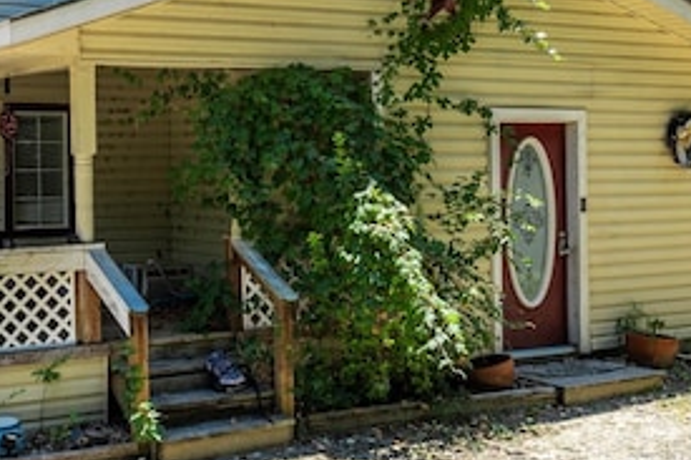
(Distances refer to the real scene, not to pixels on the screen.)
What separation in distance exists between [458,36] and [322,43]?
1225mm

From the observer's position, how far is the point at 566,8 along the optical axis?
9802mm

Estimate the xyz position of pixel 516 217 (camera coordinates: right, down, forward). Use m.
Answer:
(1.58, -0.13, 9.86)

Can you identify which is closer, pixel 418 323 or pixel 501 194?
pixel 418 323

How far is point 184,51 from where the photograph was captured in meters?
7.65

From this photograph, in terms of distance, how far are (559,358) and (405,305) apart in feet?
10.5

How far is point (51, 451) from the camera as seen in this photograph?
256 inches

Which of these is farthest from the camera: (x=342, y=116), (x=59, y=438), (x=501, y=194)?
(x=501, y=194)

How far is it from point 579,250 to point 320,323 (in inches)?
134

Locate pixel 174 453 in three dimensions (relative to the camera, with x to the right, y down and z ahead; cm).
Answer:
(-112, 145, 671)

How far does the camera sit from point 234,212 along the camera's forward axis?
309 inches

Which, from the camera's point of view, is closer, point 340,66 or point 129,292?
point 129,292

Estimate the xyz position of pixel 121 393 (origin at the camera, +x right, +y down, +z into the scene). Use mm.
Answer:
(-1556, 1130, 7057)

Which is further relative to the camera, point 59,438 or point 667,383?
point 667,383

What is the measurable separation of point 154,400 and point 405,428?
1.91 metres

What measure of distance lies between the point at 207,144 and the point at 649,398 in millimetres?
4366

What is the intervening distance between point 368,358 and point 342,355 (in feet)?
0.63

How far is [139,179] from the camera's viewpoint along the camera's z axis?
11.0 meters

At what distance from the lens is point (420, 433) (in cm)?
774

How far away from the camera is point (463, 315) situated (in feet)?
26.3

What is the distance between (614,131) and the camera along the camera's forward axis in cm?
1030

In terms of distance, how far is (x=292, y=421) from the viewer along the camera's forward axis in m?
7.37

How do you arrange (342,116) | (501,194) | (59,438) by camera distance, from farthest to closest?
(501,194) > (342,116) > (59,438)
